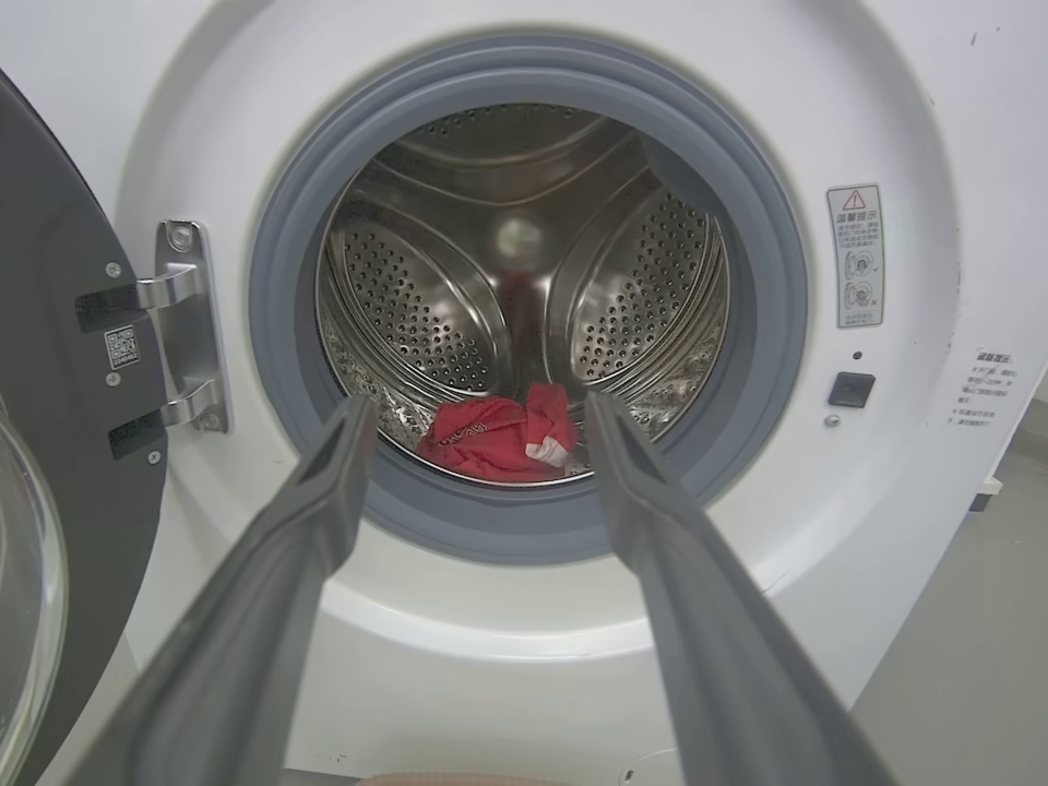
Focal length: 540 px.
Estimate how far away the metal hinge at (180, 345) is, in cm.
33.4
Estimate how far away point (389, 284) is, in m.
0.747
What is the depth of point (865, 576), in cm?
37.2
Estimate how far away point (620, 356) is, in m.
0.765
